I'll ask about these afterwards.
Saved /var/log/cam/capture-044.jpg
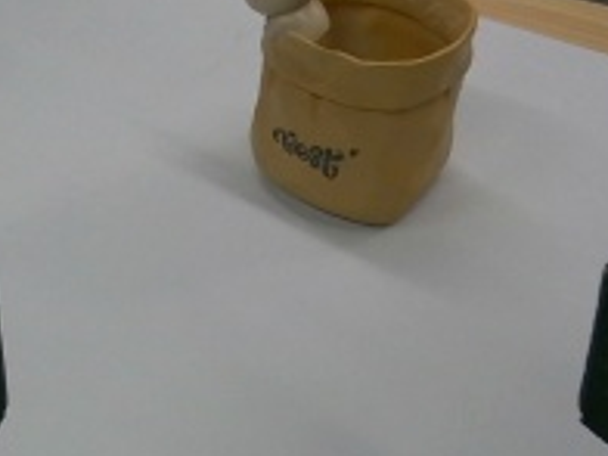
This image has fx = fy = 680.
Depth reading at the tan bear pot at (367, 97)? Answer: 0.238 m.
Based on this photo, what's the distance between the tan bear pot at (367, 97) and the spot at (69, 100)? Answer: 0.184 m.
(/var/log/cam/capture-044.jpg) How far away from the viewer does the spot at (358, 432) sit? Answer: 0.215 m.
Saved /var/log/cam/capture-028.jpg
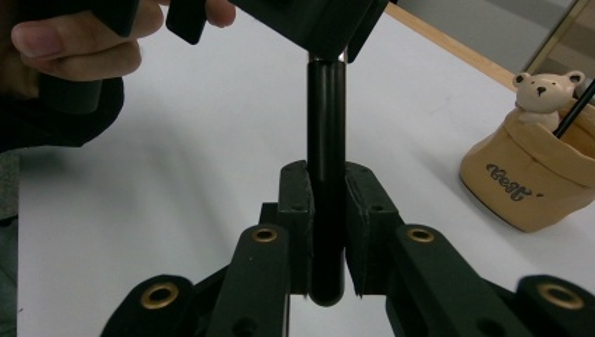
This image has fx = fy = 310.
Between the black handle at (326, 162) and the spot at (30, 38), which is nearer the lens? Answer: The black handle at (326, 162).
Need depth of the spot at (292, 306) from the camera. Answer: 0.177 m.
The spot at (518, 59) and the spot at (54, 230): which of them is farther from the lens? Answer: The spot at (518, 59).
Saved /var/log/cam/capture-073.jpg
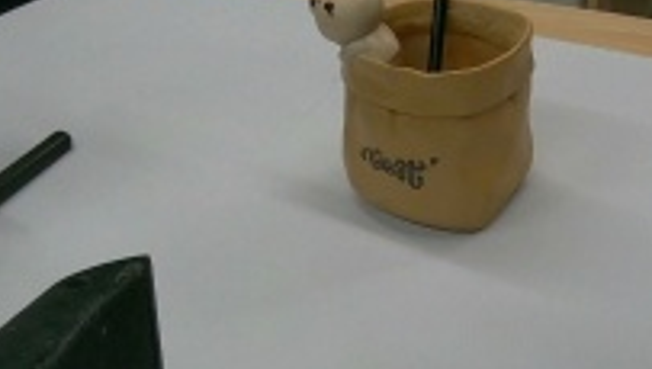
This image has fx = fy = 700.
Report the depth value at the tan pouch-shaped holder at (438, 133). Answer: 0.268 m.
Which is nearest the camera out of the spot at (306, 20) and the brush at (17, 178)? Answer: The brush at (17, 178).
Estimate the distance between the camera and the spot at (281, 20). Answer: 0.528 m.
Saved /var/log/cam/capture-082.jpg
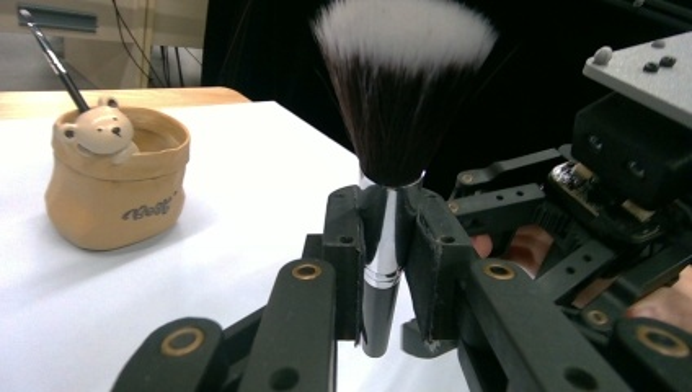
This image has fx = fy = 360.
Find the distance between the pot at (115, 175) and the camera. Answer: 0.213 m.
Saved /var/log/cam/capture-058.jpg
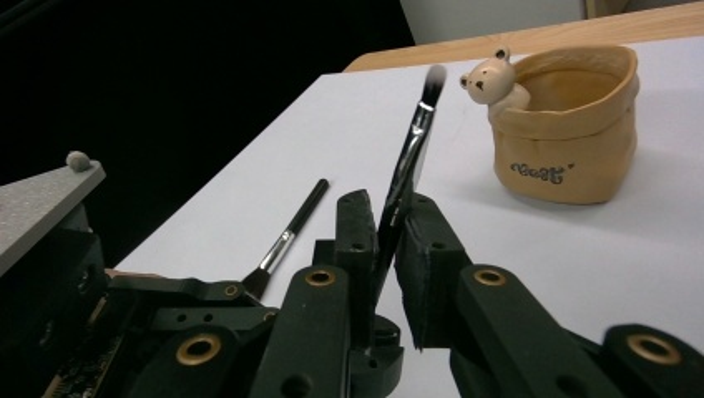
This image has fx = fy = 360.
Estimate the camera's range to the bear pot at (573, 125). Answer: 0.189 m.
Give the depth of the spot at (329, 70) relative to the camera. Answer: 1.323 m.
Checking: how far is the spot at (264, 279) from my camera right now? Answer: 0.323 m.
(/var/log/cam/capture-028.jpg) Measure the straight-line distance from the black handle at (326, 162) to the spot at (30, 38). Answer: 0.141 m.
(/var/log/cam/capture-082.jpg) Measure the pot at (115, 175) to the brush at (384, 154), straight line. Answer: 0.202 m.
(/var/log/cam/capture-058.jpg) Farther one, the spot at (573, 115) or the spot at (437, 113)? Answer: The spot at (437, 113).
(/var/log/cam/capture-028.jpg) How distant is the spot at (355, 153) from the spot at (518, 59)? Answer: 1.370 m.
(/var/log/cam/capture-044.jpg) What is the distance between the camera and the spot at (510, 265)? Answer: 0.269 m.
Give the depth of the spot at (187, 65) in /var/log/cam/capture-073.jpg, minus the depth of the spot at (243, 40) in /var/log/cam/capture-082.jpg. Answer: -0.830 m.
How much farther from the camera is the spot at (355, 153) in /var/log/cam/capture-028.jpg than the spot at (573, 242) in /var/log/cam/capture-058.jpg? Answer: 0.055 m.
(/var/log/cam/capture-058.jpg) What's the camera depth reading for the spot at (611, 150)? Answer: 0.200 m.
